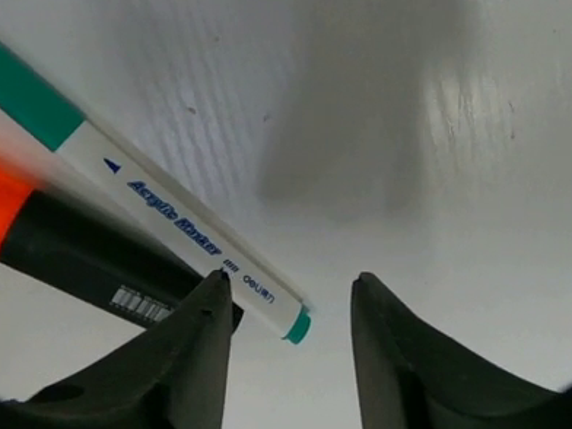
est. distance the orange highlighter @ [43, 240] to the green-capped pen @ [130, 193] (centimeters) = 2.9
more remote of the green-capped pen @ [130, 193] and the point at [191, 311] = green-capped pen @ [130, 193]
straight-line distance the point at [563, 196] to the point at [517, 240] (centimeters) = 1.8
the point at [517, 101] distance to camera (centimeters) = 14.1
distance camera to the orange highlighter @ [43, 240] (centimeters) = 16.5
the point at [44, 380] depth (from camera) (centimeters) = 21.9
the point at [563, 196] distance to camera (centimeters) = 15.4
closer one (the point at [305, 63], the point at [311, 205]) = point at [305, 63]
